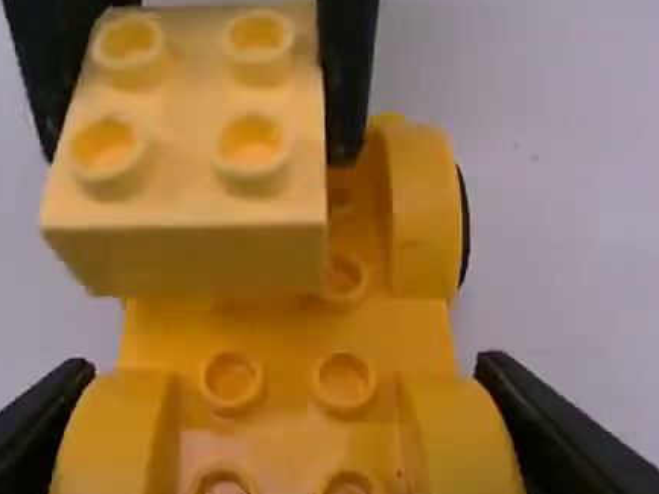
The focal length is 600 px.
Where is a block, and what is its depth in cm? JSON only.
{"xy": [186, 186], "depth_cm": 7.0}
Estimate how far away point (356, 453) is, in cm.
8.2
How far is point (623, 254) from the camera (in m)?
0.122
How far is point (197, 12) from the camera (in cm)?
8.5
